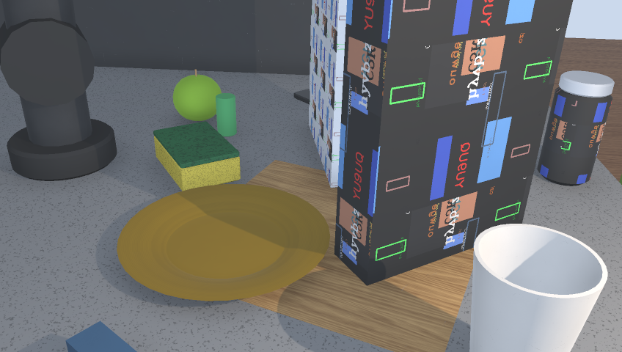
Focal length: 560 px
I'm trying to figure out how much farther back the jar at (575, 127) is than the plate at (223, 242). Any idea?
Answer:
3.7 in
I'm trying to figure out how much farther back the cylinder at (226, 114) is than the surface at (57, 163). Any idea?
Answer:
4.9 in
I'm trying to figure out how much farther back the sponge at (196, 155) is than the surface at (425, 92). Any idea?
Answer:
8.2 in
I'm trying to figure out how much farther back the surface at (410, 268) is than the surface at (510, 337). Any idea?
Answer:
6.5 in
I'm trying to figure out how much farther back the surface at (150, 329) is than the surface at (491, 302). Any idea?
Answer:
3.5 in
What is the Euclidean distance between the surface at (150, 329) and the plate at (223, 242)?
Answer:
5.0 in
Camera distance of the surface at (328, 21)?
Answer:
24.8 in
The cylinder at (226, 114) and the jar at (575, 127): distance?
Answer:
17.5 in
